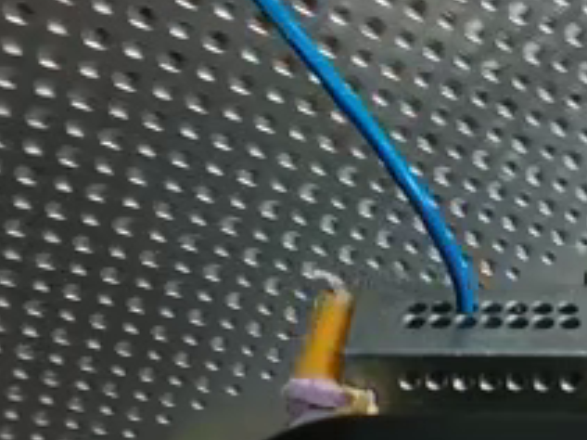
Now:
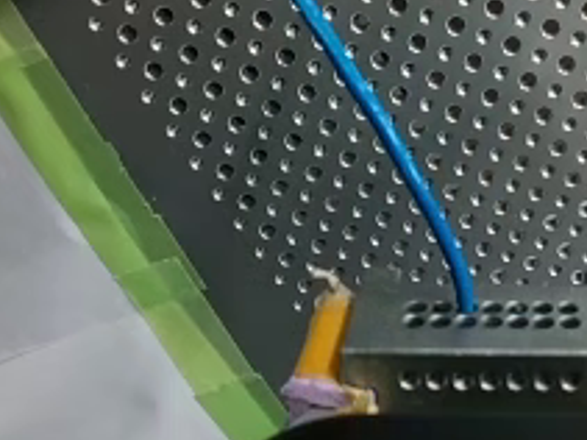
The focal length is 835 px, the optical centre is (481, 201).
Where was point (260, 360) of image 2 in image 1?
out of view
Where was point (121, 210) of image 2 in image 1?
out of view
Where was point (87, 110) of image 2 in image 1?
out of view
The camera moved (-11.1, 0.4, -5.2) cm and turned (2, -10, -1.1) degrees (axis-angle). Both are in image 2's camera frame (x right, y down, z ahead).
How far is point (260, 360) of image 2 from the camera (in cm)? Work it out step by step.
Same point in image 1: out of view, so can't triangulate
Depth by eye ~ 49.3 cm
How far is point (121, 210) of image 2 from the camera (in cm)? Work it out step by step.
Same point in image 1: out of view, so can't triangulate
Depth by eye ~ 43.9 cm
